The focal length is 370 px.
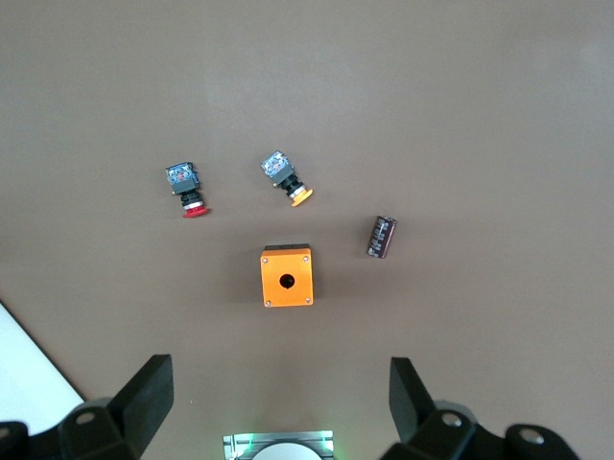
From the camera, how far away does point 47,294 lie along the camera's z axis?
595 millimetres

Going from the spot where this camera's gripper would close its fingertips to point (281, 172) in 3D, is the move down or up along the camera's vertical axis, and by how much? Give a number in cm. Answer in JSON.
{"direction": "up", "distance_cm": 14.4}

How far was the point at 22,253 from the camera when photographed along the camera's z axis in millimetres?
579

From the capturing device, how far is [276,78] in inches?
20.88

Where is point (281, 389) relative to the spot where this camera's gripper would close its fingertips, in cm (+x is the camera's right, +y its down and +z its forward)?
(-3.8, 21.5, 47.9)

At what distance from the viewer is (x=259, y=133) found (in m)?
0.547

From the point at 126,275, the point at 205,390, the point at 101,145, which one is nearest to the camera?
the point at 101,145

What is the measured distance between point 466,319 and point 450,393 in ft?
0.468

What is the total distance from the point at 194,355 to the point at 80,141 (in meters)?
0.380

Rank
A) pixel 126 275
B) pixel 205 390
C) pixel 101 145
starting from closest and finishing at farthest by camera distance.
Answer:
pixel 101 145 → pixel 126 275 → pixel 205 390

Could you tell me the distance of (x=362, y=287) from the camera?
60.4 cm

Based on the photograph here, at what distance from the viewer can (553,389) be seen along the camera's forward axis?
0.654 m

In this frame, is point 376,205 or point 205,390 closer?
point 376,205

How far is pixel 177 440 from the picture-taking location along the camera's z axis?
66.2 cm

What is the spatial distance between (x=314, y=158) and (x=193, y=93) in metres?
0.198

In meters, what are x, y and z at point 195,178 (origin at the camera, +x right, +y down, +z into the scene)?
(-0.166, -0.077, 0.540)

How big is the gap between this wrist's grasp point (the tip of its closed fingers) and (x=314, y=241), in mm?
424

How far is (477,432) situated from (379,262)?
497 millimetres

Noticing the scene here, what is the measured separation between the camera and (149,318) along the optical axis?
608 millimetres

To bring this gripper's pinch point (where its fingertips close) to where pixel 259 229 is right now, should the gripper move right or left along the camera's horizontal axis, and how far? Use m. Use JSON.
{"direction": "left", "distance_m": 0.067}

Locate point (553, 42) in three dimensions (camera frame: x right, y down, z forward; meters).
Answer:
(0.350, -0.272, 0.528)

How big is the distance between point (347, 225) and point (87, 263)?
416mm

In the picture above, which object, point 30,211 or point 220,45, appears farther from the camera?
point 30,211

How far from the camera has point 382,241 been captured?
0.563 m

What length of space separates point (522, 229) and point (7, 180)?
2.622 ft

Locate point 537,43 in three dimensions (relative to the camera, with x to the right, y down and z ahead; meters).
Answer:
(0.328, -0.270, 0.528)
